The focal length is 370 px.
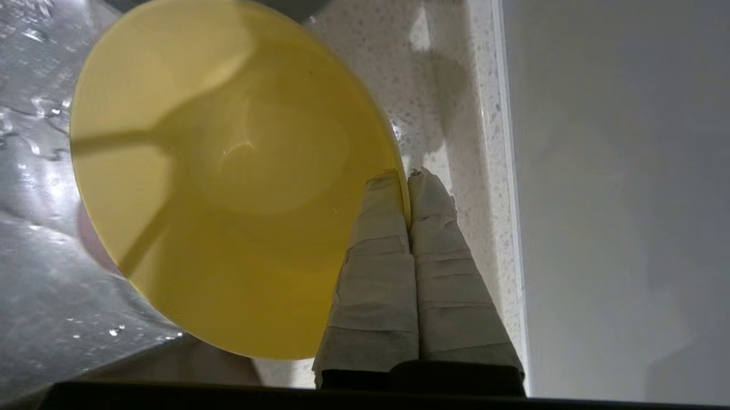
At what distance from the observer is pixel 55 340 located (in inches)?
15.80

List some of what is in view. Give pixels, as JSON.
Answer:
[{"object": "speckled counter", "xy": [445, 107]}, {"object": "steel sink", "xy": [35, 267]}, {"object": "yellow-green bowl", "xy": [227, 171]}]
